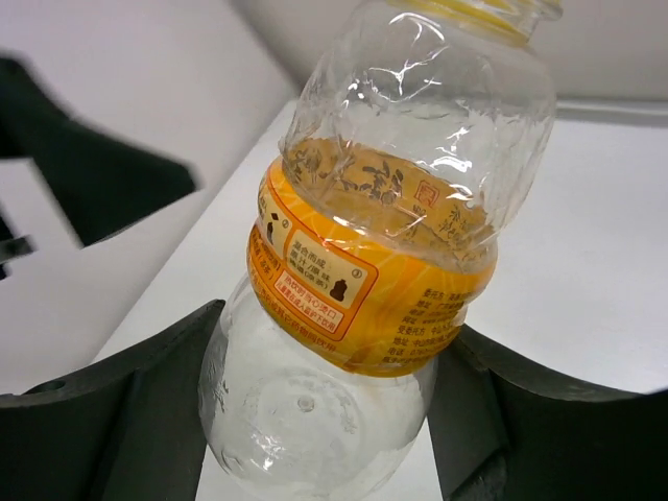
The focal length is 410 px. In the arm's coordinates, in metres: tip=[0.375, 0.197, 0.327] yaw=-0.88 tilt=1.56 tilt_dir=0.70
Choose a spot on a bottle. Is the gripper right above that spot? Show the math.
Bottle: at (332, 407)
Where the gripper would land: (500, 466)
Error right in the image ≈ 0.020 m, after correcting for the viewing angle (in raw pixels, the point is left of the landing spot)
Error up in the image ≈ -0.048 m, after correcting for the viewing angle (in raw pixels, the point is above the landing spot)
Image right, in the arm's axes = (cos(yaw), sin(yaw)) = (cos(-0.88), sin(-0.88)) = (0.637, -0.771)
Image up, in the arm's axes = (-sin(yaw), cos(yaw)) = (0.771, 0.637)
Move = error right × image right + error up × image up = 0.020 × (0.637, -0.771) + (-0.048) × (0.771, 0.637) = (-0.024, -0.046) m
Goal = tip + move = (0.375, 0.197) + (-0.024, -0.046) = (0.351, 0.151) m
Distance to move = √((-0.024)² + (-0.046)²) = 0.052 m
Lined up (within 0.02 m)? 0.052 ≥ 0.02, so no
